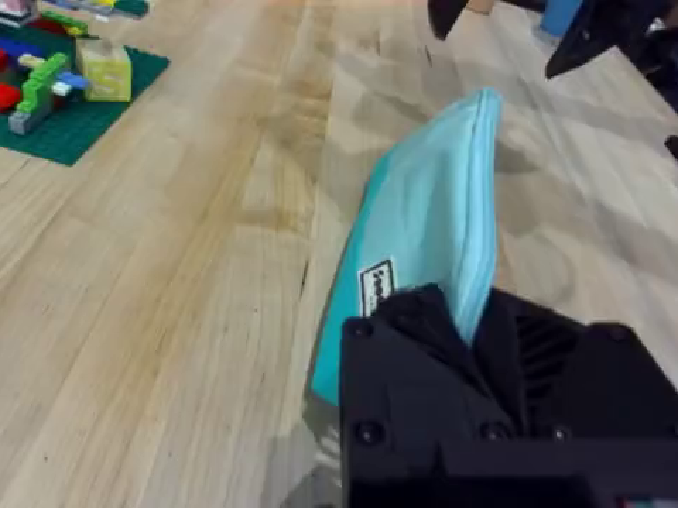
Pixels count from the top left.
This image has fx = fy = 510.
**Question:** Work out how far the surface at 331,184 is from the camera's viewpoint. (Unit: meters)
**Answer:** About 0.360 meters

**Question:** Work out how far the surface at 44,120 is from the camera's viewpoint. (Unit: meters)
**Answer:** About 0.324 meters

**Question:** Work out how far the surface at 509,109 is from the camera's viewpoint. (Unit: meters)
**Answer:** About 0.539 meters

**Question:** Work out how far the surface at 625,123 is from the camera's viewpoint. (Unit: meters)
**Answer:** About 0.597 meters

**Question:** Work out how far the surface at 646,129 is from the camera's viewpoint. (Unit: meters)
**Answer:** About 0.603 meters

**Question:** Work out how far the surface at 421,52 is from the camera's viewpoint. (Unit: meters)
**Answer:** About 0.588 meters

